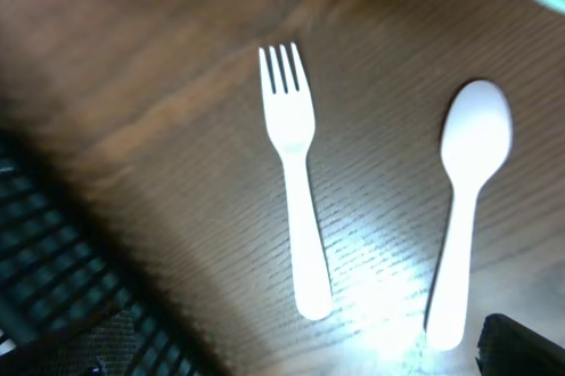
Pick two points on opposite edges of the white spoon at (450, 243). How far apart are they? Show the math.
Real size ≈ 15.4 cm
Endpoints: (427, 337), (490, 82)
Apparent size = √((490 − 427)² + (337 − 82)²) = 263 px
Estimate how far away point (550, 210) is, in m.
0.200
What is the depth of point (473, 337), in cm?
23.3
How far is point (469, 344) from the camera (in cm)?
23.5
